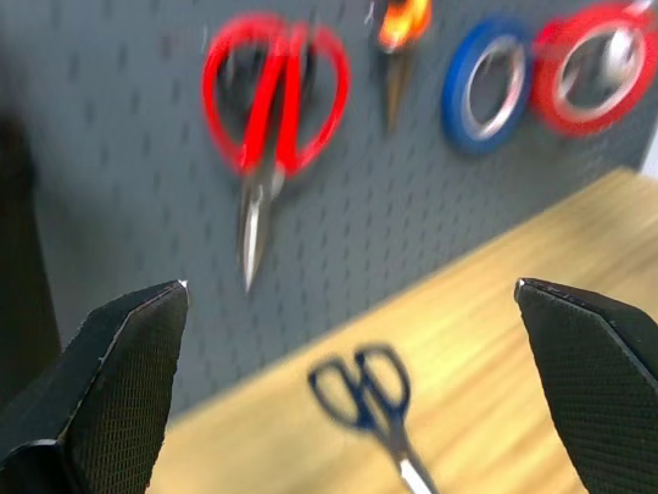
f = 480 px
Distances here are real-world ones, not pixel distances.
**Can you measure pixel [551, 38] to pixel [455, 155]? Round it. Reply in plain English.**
About 13 cm apart.

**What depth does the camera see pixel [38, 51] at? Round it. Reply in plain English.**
The depth is 22 cm.

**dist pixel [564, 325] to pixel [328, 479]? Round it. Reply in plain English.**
Around 28 cm, point to point.

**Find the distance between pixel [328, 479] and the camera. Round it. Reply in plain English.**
About 33 cm from the camera.

